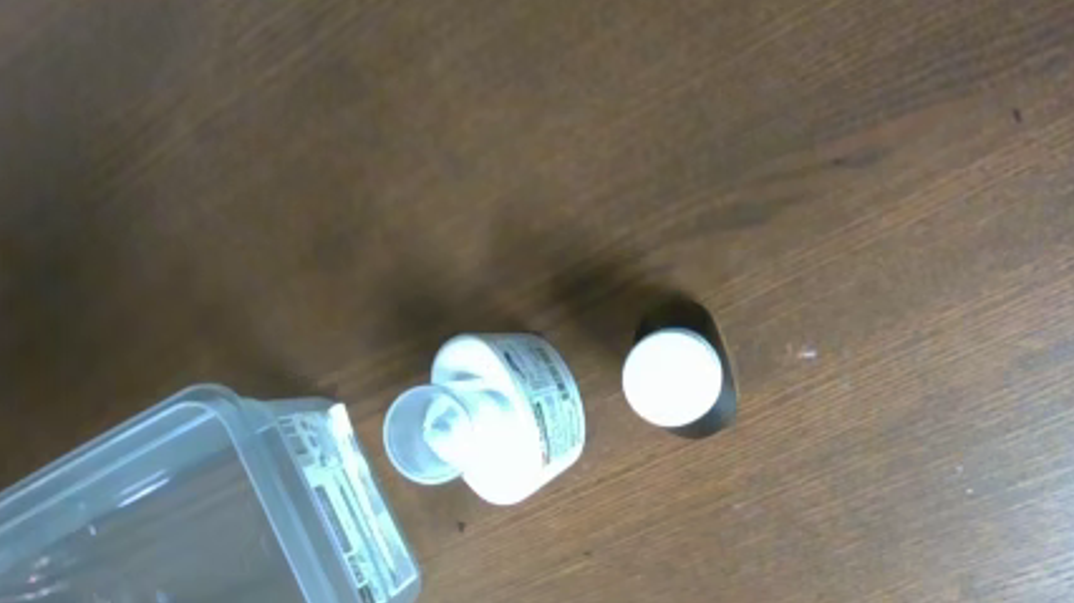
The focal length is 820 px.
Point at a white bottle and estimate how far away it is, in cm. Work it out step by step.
Location: (490, 427)
Edge pixels: (484, 336), (484, 498)
Apparent size = 498 - 336 = 162 px
Physical size: about 5.6 cm
Depth = focal length * physical size / apparent size = 820 * 5.6 / 162 = 28.3 cm
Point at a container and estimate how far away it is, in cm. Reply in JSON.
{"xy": [202, 531], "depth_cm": 42.8}
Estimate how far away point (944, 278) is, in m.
0.332
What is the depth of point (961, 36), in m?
0.323
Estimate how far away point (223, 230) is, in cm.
41.6
